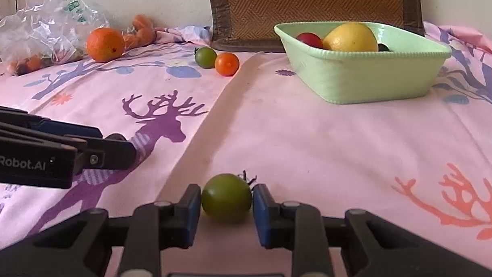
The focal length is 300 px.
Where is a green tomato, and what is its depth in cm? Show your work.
Pixel: (226, 197)
Endpoints: (223, 223), (231, 173)
Size in pixels = √((231 − 223)² + (223 − 173)²) = 51 px
Actual size ≈ 2.5 cm
Depth = focal length × actual size / size in pixels = 300 × 2.5 / 51 = 14.7 cm
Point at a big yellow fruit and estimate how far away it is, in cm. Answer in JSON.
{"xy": [352, 37], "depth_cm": 28.1}
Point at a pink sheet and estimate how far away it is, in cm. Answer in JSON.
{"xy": [313, 143], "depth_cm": 21.6}
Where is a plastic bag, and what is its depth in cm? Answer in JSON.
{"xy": [46, 22], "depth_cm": 53.9}
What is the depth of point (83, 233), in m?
0.072
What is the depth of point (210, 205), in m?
0.138
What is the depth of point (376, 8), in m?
0.447
